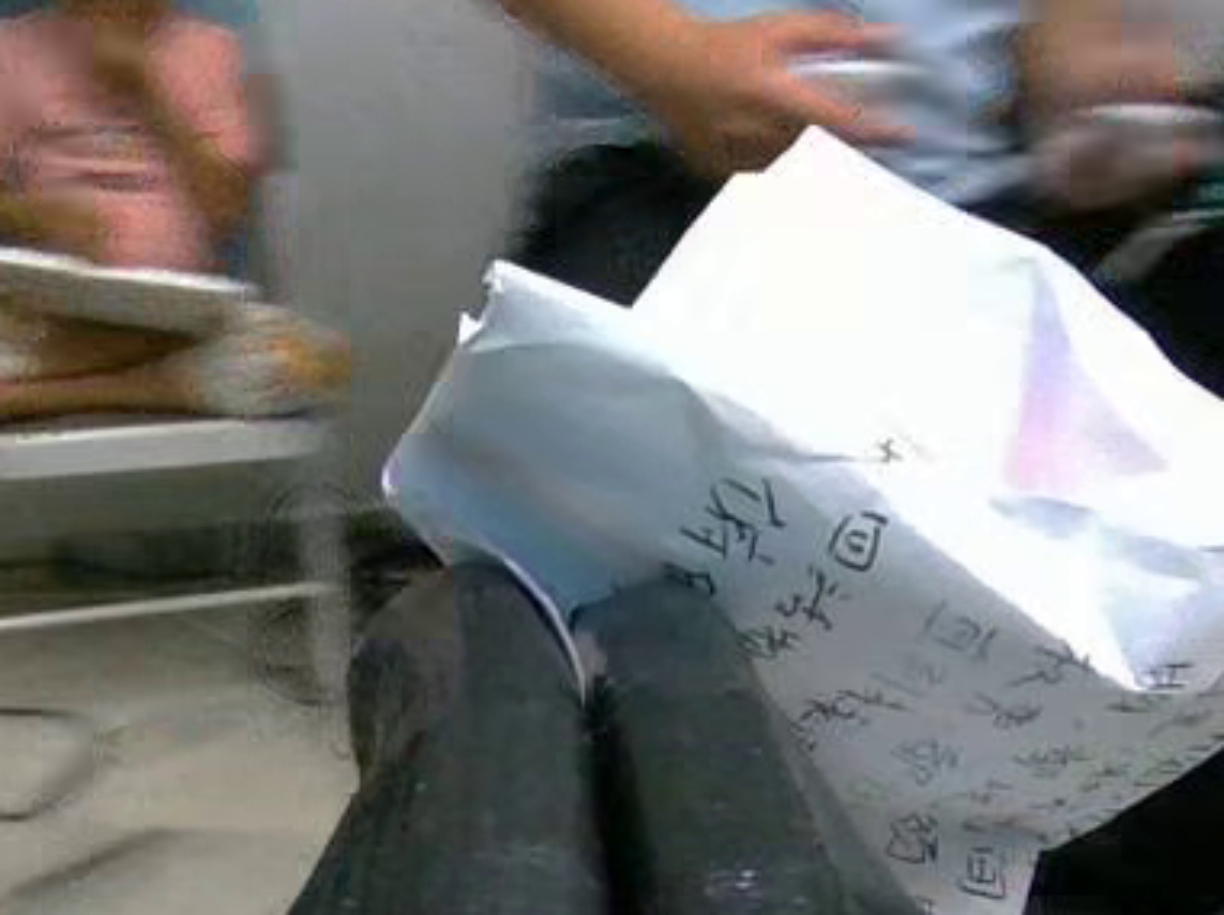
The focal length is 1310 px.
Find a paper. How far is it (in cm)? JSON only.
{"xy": [1020, 573], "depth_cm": 9.5}
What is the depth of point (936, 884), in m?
0.113
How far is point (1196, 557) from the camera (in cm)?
9.6
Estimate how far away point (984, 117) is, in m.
0.962
